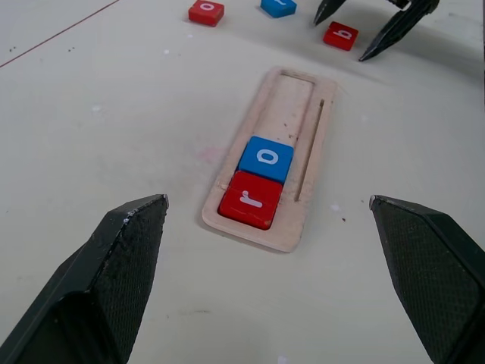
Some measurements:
Does the wooden tray at column 304, row 158 have a width larger than 2.8 centimeters? Yes or no?
=> yes
Give the depth of the wooden tray at column 304, row 158 relative to the camera. Measure in centimeters.
=> About 20.3 centimeters from the camera.
